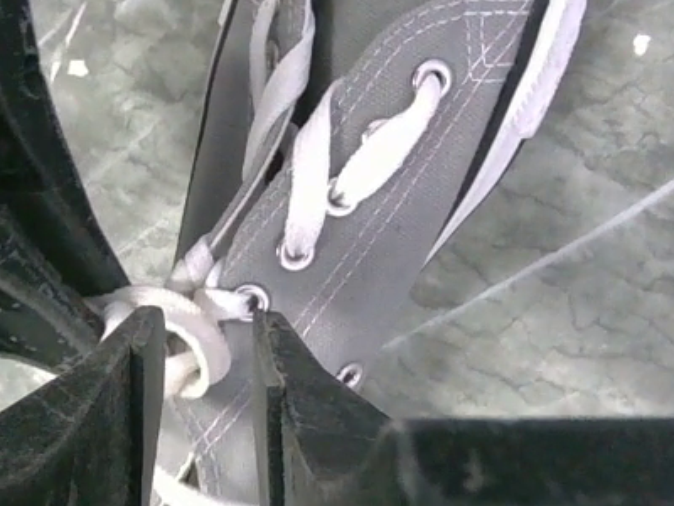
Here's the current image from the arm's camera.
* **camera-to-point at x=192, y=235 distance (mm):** 205
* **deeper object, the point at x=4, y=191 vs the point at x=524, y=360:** point at x=524, y=360
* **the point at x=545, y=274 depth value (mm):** 207
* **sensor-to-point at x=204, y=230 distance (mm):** 202
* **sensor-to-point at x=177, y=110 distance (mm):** 238
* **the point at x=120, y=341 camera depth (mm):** 122
